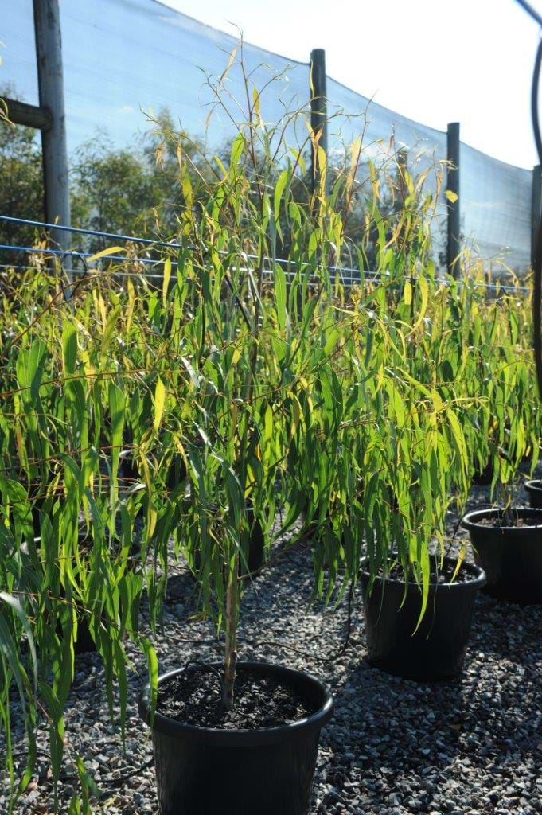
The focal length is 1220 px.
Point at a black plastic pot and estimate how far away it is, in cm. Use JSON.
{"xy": [433, 627], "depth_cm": 369.7}
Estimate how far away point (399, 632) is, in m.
3.728
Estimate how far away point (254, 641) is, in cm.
393.5
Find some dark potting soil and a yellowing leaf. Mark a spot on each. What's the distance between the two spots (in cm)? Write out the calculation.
Dark potting soil: pixel (246, 707), depth ≈ 296.6 cm
Yellowing leaf: pixel (159, 403), depth ≈ 228.4 cm
Offset across the image ≈ 74.9 cm
Depth offset = 296.6 − 228.4 = 68.2 cm
Total distance = √(offset across the image² + depth offset²) = √(74.9² + 68.2²) = 101.3 cm
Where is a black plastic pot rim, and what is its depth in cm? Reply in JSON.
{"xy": [240, 735], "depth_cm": 270.5}
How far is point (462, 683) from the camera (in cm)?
371.4
